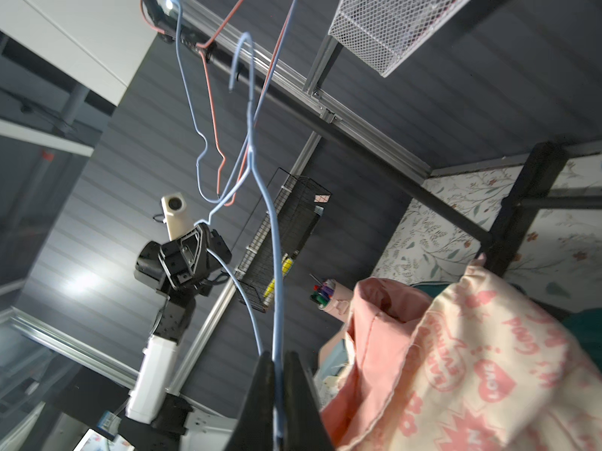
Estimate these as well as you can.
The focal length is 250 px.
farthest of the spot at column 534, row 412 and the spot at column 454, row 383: the spot at column 454, row 383
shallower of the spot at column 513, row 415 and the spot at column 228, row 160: the spot at column 513, row 415
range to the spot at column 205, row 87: 750mm
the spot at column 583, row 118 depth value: 444mm
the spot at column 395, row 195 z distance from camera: 888mm
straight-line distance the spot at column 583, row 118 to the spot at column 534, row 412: 483mm
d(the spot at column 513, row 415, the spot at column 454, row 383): 37mm
